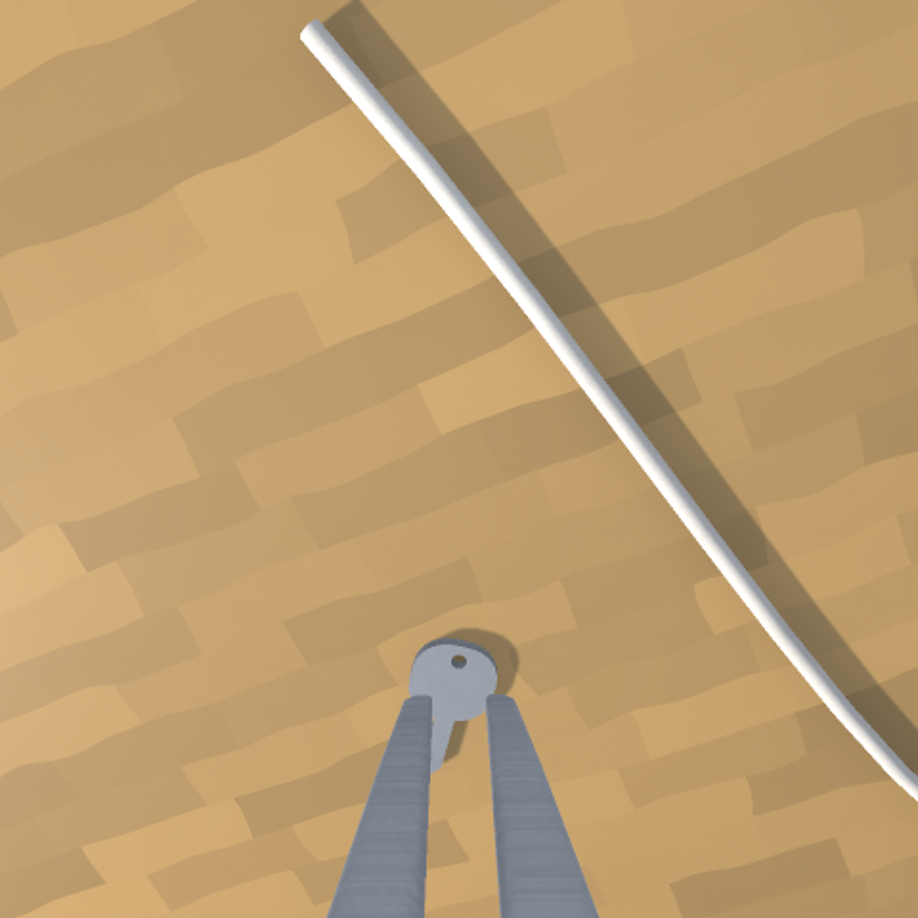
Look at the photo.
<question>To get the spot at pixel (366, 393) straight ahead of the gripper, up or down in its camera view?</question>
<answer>up</answer>
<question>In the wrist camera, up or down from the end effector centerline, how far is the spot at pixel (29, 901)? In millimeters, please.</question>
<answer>down 127 mm</answer>
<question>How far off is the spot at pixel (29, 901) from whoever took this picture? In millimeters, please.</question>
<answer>213 mm</answer>
